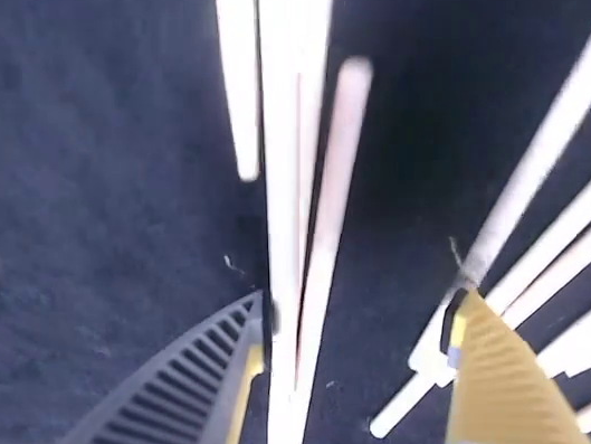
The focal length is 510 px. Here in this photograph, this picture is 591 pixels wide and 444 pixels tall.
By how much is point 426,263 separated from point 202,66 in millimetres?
71

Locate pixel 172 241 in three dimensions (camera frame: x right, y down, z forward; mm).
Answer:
(-26, 4, 108)

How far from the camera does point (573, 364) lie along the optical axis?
15.5cm

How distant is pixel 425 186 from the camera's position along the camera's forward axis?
0.355ft

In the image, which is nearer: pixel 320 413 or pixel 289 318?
pixel 289 318

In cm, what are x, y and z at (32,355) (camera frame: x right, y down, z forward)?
(-6.5, 3.3, 12.6)

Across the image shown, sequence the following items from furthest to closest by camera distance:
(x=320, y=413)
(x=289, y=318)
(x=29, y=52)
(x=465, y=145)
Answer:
(x=320, y=413) > (x=289, y=318) > (x=465, y=145) > (x=29, y=52)

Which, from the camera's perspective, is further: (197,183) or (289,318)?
(289,318)

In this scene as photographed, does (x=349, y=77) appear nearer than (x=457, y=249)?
Yes

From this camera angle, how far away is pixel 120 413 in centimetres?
8.7

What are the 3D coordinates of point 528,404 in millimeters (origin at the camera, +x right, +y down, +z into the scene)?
(41, 32, 90)

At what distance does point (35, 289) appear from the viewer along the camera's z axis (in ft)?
0.367

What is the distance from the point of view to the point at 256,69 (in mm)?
88

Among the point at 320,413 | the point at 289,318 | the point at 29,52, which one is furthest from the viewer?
the point at 320,413

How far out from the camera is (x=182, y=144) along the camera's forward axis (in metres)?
0.094

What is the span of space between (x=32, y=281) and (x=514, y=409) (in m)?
0.100

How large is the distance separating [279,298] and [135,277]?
0.111 feet

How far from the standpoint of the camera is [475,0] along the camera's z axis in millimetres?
85

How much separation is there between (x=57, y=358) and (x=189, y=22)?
0.301ft

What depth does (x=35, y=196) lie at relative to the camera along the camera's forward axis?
0.319ft

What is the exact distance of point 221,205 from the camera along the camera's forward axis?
10.4cm

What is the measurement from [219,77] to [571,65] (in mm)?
65

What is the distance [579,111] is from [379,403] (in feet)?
0.341
